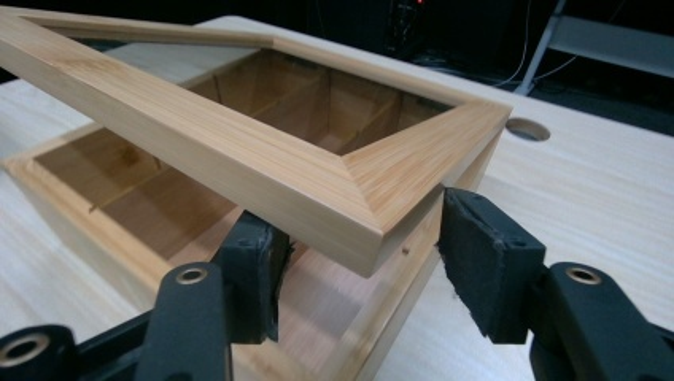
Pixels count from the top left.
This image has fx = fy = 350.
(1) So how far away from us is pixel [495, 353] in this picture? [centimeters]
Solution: 20.2
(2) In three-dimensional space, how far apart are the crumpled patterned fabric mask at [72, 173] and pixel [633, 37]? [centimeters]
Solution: not in the image
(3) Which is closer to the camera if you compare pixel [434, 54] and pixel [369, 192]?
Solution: pixel [369, 192]
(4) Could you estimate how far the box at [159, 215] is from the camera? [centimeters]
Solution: 21.0
